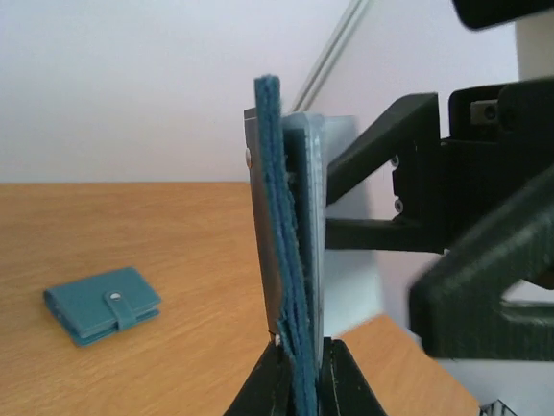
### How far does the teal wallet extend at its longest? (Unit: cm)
approx. 10.2 cm

